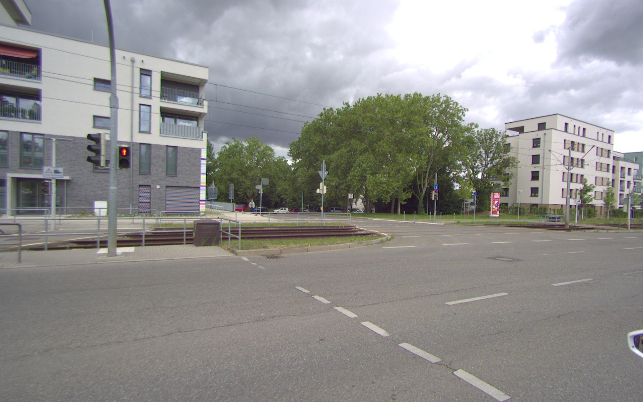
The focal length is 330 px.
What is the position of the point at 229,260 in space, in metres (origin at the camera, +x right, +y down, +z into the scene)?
(-2.41, 1.39, 8.43)

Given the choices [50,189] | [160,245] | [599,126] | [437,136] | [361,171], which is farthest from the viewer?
[599,126]

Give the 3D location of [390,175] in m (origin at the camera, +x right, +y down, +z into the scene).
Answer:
(8.60, -3.49, 42.76)

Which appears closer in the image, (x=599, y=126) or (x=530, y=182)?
(x=530, y=182)

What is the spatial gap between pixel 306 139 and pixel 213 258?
53656mm

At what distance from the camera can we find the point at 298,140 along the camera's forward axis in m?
63.7

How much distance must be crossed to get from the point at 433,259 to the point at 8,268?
9.72 meters

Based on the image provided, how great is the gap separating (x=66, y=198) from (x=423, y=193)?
173ft

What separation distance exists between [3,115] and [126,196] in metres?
9.30

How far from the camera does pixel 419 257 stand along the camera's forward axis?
9258 mm

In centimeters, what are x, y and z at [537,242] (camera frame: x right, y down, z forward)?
(923, 161, 1425)

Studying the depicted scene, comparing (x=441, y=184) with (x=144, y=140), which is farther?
(x=441, y=184)

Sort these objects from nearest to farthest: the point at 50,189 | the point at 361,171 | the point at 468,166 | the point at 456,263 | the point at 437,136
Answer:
the point at 456,263, the point at 50,189, the point at 361,171, the point at 437,136, the point at 468,166

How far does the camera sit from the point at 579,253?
1091 cm

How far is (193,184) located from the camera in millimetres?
29833

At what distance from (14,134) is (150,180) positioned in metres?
9.17

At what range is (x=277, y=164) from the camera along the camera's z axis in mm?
77763

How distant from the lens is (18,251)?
8.90 metres

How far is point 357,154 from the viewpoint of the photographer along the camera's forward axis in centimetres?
4692

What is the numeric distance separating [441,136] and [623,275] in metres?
54.1

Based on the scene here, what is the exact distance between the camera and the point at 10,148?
2368cm

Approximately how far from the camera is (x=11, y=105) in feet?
78.1

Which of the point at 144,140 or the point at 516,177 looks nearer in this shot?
the point at 144,140
